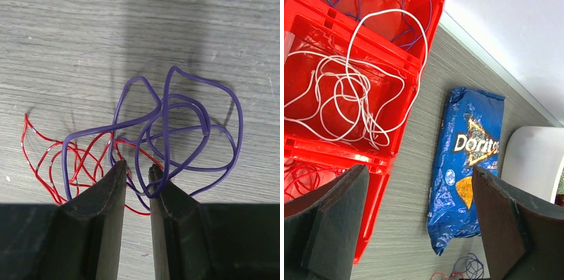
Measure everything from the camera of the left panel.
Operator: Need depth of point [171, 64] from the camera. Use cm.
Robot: 11.2 centimeters.
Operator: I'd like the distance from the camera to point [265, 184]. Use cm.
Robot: 14.4 centimeters.
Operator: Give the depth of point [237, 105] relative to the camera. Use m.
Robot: 0.117 meters.
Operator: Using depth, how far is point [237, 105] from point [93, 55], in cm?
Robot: 7.9 centimeters.
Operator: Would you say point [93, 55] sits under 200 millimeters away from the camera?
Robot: Yes.
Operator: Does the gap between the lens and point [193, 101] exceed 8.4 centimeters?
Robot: Yes.
